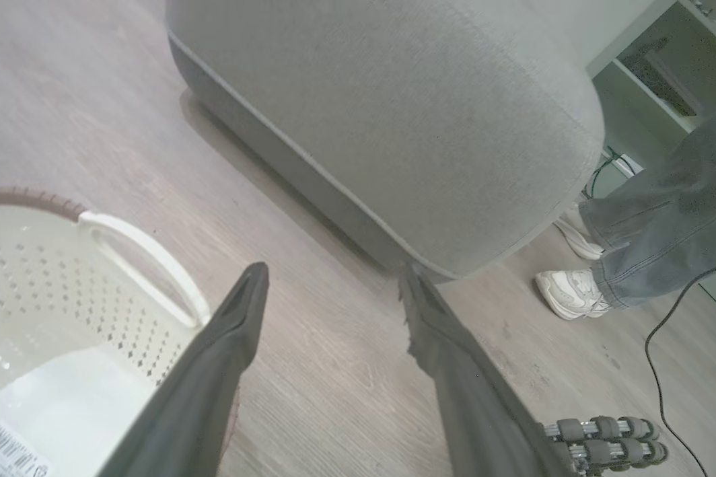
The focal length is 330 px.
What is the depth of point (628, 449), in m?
0.293
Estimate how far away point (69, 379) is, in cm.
27.5
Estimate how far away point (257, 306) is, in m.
0.093
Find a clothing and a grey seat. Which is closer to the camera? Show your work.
Clothing: at (684, 219), depth: about 63.3 cm
Grey seat: at (415, 105), depth: about 34.7 cm
Comparison: 34.7 < 63.3
Closer: grey seat
